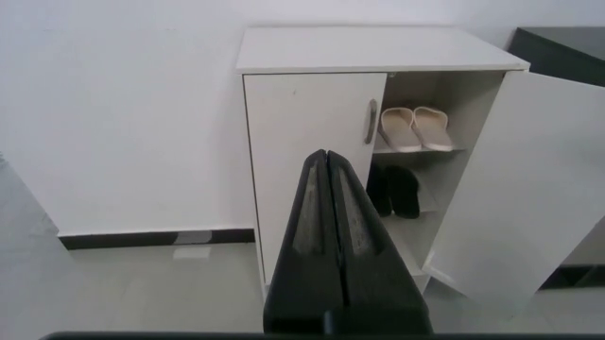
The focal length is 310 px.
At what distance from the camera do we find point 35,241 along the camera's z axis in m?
0.949

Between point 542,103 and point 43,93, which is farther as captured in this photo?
point 43,93

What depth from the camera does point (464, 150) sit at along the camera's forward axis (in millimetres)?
587

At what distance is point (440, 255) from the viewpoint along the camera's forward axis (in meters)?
0.722

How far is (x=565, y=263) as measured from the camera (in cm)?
79.1

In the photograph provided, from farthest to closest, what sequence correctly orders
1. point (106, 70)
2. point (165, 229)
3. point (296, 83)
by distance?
point (165, 229) > point (106, 70) > point (296, 83)

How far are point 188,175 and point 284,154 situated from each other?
0.393 metres

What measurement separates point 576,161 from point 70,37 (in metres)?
0.904

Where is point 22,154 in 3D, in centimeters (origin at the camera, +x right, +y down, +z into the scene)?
(-66.3, -4.6, 71.8)

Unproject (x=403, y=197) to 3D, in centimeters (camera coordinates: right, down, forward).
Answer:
(23.6, 5.6, 71.7)

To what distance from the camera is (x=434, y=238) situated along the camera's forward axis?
70.3 cm

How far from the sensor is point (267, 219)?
2.015 feet

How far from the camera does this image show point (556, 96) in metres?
0.450

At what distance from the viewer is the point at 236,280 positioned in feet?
2.852

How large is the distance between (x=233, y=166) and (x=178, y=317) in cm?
41.4

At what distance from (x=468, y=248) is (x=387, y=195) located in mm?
207

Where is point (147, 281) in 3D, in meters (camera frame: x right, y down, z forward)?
(-0.433, 0.304, 0.857)

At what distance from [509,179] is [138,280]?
93.8cm

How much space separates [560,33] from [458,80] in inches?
8.92

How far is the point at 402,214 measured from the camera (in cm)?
68.7

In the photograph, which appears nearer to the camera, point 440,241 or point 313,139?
point 313,139

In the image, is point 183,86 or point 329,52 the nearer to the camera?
point 329,52

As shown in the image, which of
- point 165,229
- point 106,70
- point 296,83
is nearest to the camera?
point 296,83
